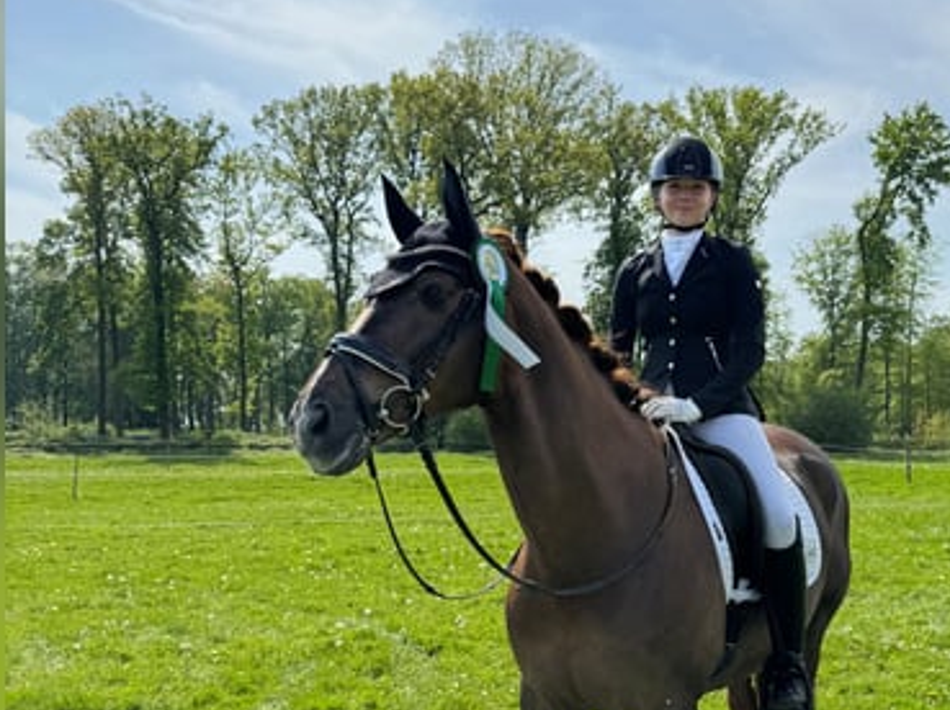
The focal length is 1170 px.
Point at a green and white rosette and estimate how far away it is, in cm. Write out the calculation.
Position in the image: (495, 317)
Endpoints: (487, 237), (495, 389)
Size in pixels = √((495 - 487)² + (389 - 237)²) = 152 px
Real size ≈ 31.7 cm
Depth = focal length · real size / size in pixels = 1170 · 31.7 / 152 = 244.0 cm
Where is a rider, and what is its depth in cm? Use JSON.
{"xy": [717, 376], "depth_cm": 303.7}
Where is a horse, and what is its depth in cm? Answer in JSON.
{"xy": [585, 572], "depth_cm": 262.6}
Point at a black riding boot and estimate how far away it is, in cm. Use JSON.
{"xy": [786, 639], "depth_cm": 303.9}
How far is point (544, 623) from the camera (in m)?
2.71
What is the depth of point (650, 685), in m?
2.65
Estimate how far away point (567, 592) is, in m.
2.63
